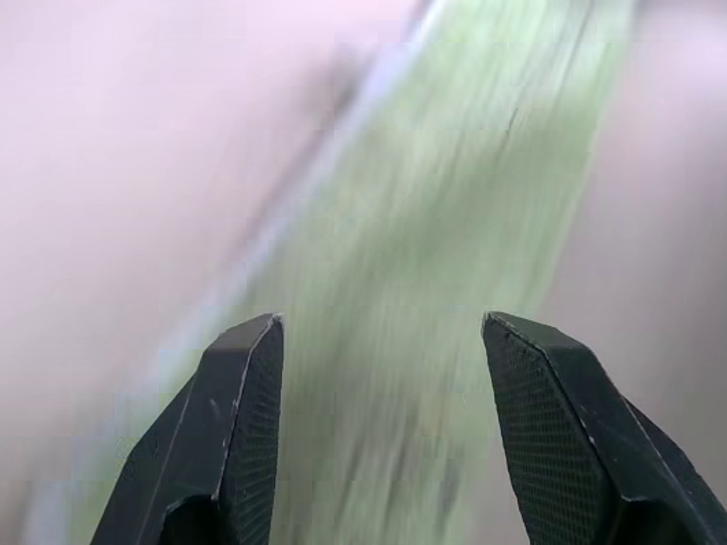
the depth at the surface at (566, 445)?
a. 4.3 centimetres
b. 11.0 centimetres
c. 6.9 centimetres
c
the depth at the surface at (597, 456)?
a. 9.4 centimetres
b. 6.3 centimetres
b
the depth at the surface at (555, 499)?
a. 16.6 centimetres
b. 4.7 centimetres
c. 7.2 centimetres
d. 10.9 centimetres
c
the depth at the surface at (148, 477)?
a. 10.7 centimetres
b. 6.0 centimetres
b
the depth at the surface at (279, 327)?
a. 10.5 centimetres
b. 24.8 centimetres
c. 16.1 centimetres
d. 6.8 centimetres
a
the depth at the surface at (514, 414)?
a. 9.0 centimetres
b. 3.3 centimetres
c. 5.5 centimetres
a
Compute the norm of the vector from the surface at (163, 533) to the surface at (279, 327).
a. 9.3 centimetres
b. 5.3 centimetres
b
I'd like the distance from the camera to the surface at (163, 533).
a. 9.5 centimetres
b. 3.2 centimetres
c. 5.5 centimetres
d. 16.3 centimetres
c
